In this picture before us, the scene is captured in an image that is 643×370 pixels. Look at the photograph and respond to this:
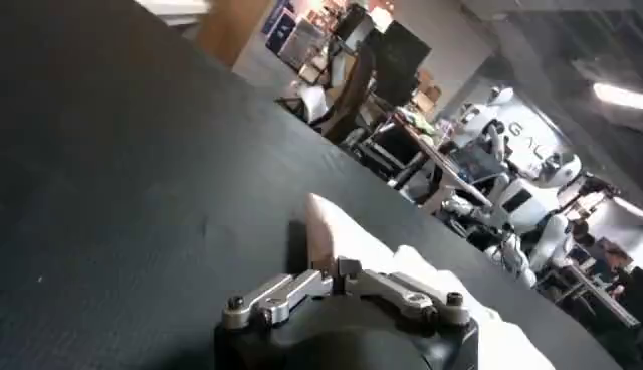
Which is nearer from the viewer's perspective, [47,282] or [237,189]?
[47,282]

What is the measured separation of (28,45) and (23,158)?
13.3 cm

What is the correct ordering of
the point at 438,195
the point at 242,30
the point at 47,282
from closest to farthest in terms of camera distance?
1. the point at 47,282
2. the point at 242,30
3. the point at 438,195

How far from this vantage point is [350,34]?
10.932ft

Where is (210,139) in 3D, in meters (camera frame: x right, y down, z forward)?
(-0.106, -0.045, 0.323)

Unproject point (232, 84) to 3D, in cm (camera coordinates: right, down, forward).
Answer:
(-12.5, -14.4, 47.6)

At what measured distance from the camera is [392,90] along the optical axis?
2.504 meters

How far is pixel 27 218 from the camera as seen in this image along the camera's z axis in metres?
0.155

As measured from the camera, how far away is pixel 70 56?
0.276 metres

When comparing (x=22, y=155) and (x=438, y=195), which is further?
(x=438, y=195)

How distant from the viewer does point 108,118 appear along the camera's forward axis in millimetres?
248

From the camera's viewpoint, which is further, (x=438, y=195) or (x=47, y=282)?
(x=438, y=195)

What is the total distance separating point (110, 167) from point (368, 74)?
1.589m

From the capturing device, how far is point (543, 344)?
476mm

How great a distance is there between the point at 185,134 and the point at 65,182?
0.128 m

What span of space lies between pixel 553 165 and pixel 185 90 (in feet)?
7.773

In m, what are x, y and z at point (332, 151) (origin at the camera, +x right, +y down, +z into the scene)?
(0.021, -0.055, 0.540)

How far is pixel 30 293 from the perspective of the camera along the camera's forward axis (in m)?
0.135

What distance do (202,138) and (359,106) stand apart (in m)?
1.464

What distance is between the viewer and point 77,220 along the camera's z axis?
17.1 centimetres

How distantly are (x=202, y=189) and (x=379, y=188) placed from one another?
0.347m

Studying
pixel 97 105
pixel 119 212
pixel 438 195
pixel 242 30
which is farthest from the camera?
pixel 438 195

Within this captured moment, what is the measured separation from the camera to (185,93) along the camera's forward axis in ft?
1.186
